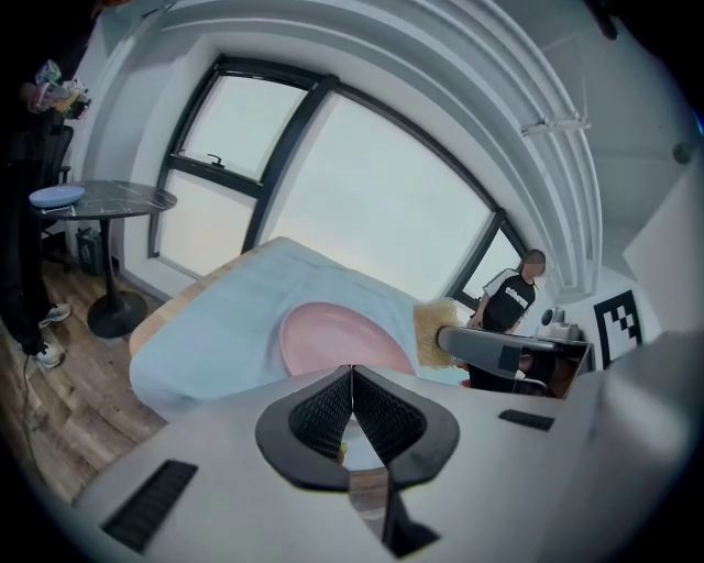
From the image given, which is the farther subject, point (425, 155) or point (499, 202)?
point (499, 202)

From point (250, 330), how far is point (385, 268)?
1.113 metres

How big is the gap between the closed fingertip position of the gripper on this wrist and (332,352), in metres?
0.185

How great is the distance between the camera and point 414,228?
114.8cm

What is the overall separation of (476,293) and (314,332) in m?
1.780

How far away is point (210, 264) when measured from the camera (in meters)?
1.006

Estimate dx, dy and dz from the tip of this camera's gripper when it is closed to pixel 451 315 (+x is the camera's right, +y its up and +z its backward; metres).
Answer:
(0.090, 0.020, -0.040)

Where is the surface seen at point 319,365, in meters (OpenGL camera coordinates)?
(-0.051, -0.128, -0.234)

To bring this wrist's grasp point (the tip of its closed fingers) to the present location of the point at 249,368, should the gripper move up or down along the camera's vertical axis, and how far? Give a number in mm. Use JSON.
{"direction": "down", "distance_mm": 56}

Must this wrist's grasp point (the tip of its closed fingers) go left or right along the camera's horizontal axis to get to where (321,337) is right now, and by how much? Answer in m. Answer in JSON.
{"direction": "left", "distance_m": 0.065}

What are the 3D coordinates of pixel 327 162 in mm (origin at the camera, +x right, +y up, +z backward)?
(-163, 760, -912)

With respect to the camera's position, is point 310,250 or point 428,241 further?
point 428,241

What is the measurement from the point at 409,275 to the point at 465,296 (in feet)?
2.223

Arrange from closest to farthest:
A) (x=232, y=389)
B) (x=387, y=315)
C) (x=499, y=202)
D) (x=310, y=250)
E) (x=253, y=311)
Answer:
(x=232, y=389) < (x=253, y=311) < (x=387, y=315) < (x=310, y=250) < (x=499, y=202)

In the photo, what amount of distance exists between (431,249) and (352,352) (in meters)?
1.189

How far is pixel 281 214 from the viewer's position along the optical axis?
1005mm

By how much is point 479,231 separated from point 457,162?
62.5 cm

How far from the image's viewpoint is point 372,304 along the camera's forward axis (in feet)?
1.893

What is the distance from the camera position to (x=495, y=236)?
4.034ft

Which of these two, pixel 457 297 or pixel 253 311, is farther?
pixel 457 297

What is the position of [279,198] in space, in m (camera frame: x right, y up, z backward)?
(-0.474, 0.542, -0.960)

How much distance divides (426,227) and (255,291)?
1.210 meters

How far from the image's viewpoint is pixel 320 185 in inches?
37.90

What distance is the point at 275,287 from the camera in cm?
36.3

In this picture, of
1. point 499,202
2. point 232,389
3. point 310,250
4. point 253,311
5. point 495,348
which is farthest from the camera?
point 499,202

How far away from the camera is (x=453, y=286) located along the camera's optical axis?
53.24 inches

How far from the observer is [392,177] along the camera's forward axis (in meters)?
0.994
